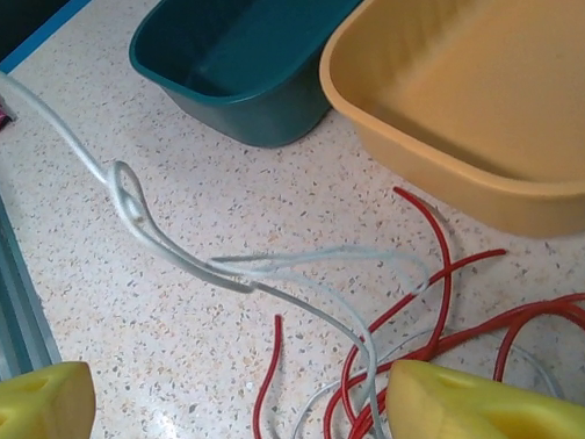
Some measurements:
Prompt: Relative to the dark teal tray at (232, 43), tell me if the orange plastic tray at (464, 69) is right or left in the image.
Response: right

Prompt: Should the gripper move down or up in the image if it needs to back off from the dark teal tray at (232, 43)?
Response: down

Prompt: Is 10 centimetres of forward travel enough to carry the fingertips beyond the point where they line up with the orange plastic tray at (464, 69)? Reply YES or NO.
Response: NO

